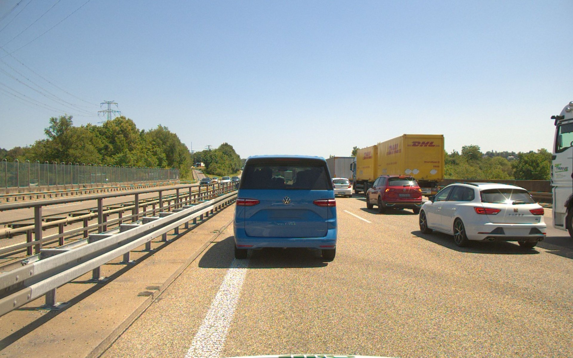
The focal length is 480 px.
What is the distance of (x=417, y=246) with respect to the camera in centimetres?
1076

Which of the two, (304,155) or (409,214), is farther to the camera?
(409,214)

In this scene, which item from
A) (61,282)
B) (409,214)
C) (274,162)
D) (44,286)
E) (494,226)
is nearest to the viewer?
(44,286)

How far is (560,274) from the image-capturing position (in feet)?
25.7

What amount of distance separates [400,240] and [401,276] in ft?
14.4

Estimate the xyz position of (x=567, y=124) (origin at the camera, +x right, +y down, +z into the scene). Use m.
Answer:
(7.29, -1.30, 12.72)

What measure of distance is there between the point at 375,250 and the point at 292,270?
277cm

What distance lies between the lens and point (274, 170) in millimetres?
8393

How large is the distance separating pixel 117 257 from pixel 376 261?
182 inches

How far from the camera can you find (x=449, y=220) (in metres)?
11.8

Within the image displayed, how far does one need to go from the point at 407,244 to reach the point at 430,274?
3.44 m

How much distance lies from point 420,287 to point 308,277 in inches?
68.6

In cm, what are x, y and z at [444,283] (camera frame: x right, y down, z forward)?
(225, 151, 707)

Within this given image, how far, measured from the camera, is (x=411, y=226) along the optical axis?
1532 centimetres

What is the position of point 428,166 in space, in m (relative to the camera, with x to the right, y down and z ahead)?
(8.43, -0.54, 29.58)

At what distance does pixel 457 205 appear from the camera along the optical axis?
1144cm

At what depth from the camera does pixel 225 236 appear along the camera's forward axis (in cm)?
1245

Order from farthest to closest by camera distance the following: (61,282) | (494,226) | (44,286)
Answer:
(494,226) → (61,282) → (44,286)

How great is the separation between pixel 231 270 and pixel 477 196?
233 inches

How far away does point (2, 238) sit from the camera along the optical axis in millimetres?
7961

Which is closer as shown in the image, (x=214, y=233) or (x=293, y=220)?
(x=293, y=220)

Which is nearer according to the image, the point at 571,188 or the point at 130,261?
the point at 130,261

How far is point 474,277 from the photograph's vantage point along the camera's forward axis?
7512 mm
